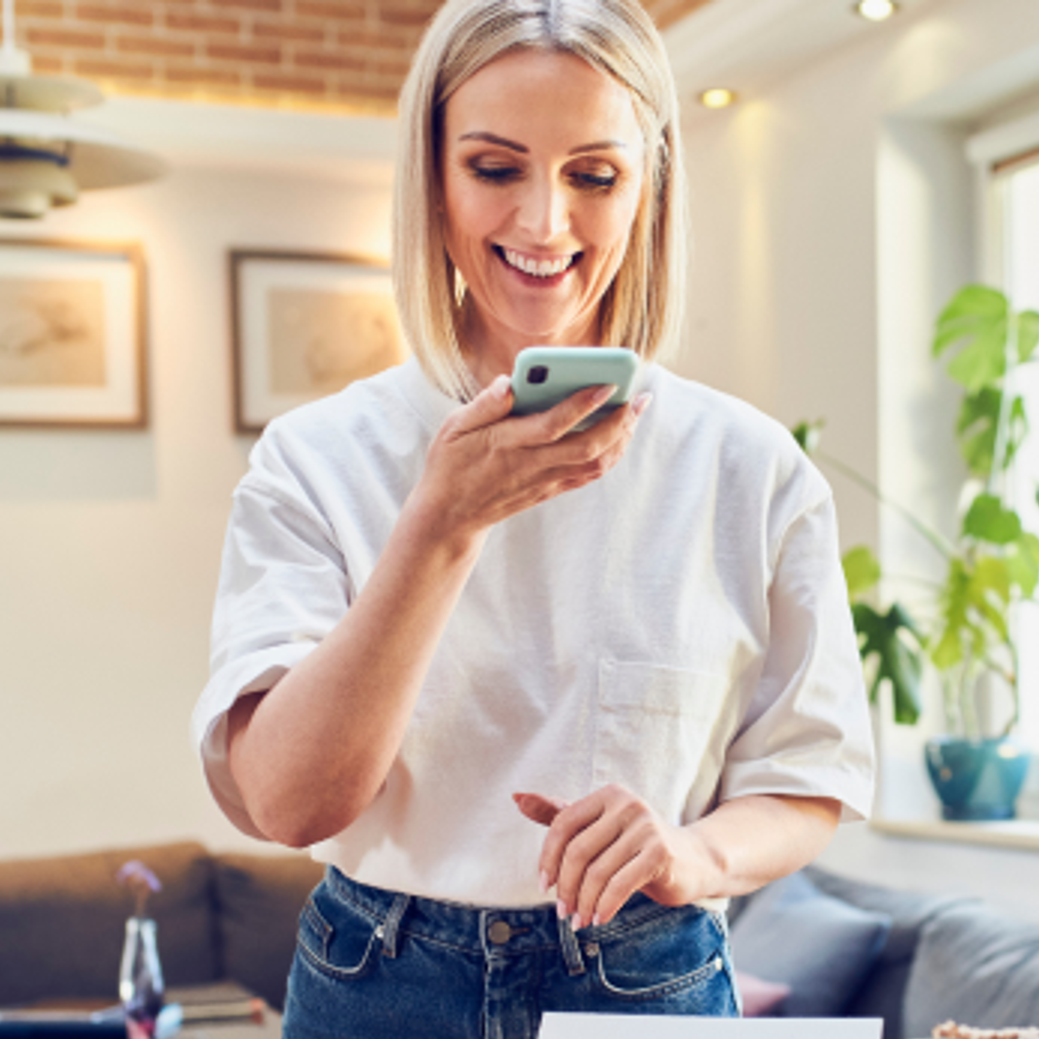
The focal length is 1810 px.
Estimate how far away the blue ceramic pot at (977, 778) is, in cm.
364.8
